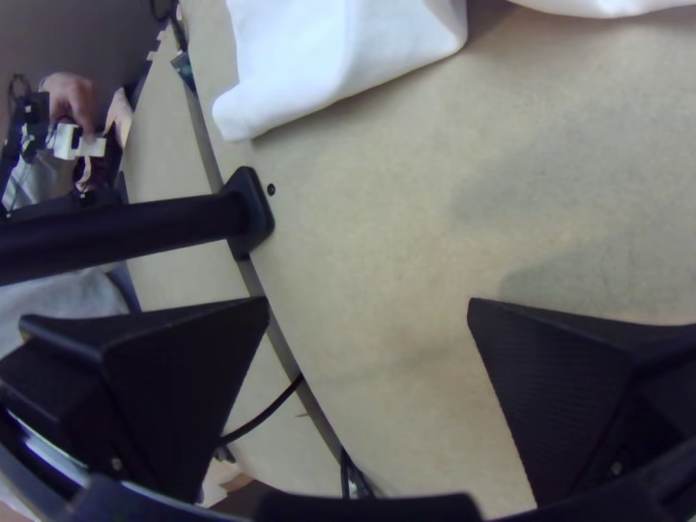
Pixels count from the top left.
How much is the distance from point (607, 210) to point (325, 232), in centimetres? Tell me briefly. The distance from point (607, 210) to point (325, 232) is 12.4cm.
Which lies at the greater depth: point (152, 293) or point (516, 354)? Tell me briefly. Of point (152, 293) and point (516, 354), the more remote from the camera is point (152, 293).
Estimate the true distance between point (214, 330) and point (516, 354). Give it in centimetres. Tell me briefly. From point (214, 330) to point (516, 354) it is 7.6cm.
